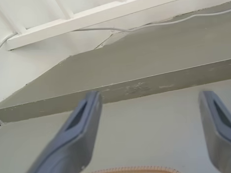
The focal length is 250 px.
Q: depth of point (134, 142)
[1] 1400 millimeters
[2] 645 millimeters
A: [2]
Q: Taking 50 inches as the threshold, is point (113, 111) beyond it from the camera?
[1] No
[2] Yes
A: [1]
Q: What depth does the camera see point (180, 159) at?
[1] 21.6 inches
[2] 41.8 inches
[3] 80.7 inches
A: [1]
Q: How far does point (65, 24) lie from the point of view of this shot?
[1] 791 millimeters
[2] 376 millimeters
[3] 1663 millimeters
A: [1]
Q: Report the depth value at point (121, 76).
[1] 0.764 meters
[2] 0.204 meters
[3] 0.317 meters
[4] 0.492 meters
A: [1]
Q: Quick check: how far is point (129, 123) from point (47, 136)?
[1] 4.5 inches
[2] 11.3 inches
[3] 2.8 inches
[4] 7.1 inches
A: [2]
